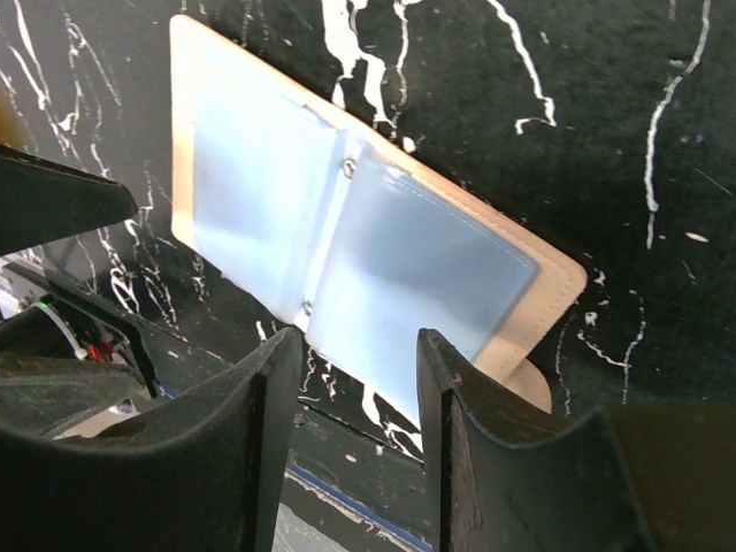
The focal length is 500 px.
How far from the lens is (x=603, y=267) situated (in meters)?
0.131

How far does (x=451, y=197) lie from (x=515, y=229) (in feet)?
0.067

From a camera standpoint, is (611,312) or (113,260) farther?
(113,260)

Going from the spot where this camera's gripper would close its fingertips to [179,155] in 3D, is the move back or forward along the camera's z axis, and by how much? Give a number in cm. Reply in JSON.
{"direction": "forward", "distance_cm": 5.7}

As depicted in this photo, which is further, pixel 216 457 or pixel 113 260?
pixel 113 260

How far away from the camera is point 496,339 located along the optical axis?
15.8cm

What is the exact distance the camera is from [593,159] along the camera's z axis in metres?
0.120

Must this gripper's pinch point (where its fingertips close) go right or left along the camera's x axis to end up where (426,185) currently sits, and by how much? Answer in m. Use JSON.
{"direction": "right", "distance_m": 0.021}

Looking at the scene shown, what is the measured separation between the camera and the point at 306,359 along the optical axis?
240 millimetres

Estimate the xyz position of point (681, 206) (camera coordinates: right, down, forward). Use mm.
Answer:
(73, -16, 113)

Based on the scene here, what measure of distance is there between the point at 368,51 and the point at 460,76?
0.029 metres

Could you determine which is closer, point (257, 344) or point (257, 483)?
point (257, 483)

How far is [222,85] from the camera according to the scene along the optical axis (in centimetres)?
17.3

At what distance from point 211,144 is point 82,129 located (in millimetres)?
114

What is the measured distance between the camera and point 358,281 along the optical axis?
18.2 cm

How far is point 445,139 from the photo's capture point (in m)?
0.141

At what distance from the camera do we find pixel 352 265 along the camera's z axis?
0.179 meters

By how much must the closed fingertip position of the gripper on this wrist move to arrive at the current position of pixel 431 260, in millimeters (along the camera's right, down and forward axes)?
(24, -24, 7)

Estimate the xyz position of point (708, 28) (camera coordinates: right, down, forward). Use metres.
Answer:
(0.067, -0.049, 0.096)

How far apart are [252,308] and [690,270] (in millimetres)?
187

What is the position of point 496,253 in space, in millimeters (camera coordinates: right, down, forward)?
(37, -6, 141)

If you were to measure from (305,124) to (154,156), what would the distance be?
4.18 inches

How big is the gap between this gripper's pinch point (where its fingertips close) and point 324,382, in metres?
0.098

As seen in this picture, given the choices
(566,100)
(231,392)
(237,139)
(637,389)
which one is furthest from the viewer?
(237,139)

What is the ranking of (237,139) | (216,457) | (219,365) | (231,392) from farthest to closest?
(219,365)
(237,139)
(231,392)
(216,457)

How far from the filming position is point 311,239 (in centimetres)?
18.5

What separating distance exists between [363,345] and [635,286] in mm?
102
